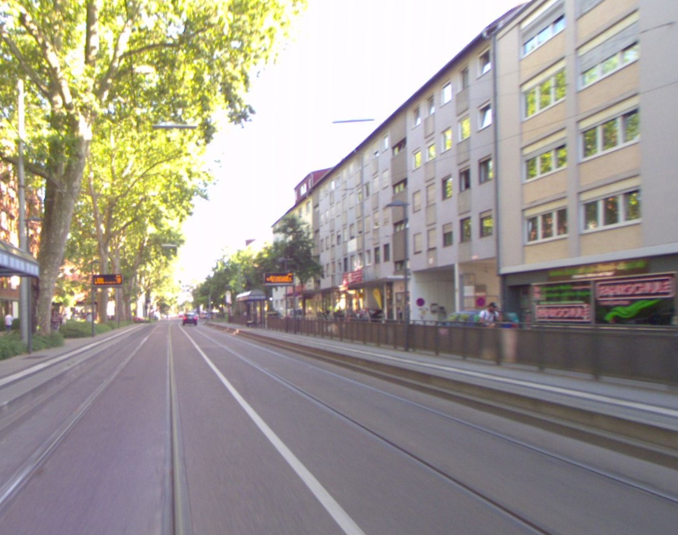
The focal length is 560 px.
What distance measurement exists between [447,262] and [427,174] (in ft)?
20.0

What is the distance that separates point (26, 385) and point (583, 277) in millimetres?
22315

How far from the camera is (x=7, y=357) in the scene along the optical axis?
596 inches

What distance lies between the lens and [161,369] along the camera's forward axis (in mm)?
15512

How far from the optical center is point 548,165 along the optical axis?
31.6 meters

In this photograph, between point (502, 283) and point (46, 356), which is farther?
point (502, 283)

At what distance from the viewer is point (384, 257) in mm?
45904

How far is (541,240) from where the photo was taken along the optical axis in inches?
1115

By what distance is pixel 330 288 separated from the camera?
54256mm

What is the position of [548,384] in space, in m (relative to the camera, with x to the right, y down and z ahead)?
(3.37, 2.09, 11.12)

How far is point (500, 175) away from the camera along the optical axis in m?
31.0

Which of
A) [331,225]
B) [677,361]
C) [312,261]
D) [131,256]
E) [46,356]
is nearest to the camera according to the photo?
[677,361]

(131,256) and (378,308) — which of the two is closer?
(378,308)

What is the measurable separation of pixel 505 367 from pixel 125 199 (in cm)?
3715

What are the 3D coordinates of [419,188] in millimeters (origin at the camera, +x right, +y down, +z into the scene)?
(4450, -4991, 40128)

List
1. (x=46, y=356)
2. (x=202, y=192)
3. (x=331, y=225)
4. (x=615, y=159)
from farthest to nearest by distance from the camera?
(x=331, y=225) → (x=202, y=192) → (x=615, y=159) → (x=46, y=356)

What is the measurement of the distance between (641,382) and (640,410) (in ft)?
5.84

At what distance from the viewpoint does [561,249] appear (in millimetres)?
27129

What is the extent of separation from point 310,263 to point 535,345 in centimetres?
4104

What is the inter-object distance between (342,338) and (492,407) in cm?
1540

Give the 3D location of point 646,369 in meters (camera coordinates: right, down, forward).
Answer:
(4.35, 1.61, 10.16)

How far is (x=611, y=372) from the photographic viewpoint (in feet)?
35.4

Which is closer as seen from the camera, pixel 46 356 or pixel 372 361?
pixel 372 361
